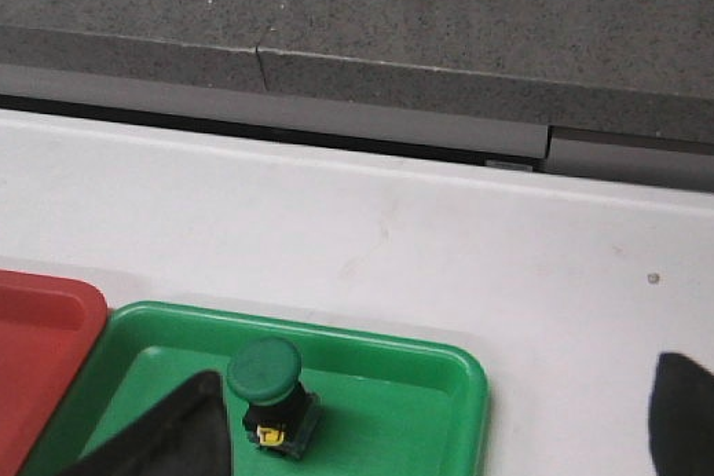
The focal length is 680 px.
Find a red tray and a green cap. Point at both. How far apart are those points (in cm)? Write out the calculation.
Red tray: pixel (48, 318), depth ~ 45.6 cm
Green cap: pixel (266, 368), depth ~ 35.3 cm
Difference across the image ~ 17.0 cm
Depth difference = 45.6 - 35.3 = 10.3 cm
Straight-line distance = sqrt(difference across the image**2 + depth difference**2) = sqrt(17.0**2 + 10.3**2) = 19.9 cm
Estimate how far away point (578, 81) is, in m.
0.476
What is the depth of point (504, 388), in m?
0.428
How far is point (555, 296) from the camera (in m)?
0.475
